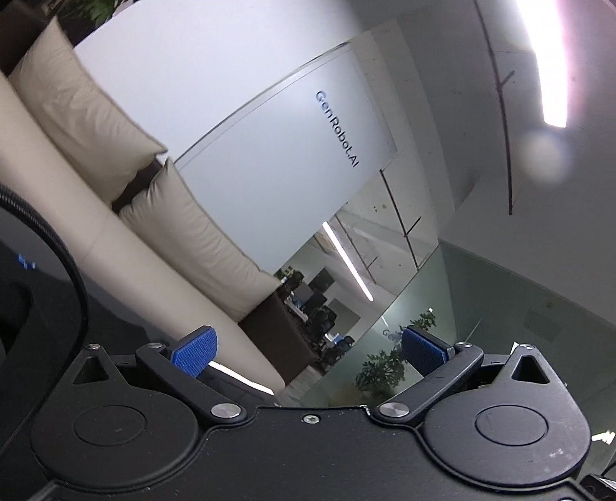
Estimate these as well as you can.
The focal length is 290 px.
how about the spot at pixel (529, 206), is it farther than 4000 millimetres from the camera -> Nope
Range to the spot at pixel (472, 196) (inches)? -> 110.9 inches
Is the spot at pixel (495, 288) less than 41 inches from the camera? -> Nope
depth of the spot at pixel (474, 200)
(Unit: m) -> 2.780 metres
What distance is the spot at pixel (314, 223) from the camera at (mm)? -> 1954 millimetres
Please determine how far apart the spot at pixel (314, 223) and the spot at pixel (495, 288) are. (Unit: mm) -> 1932 millimetres
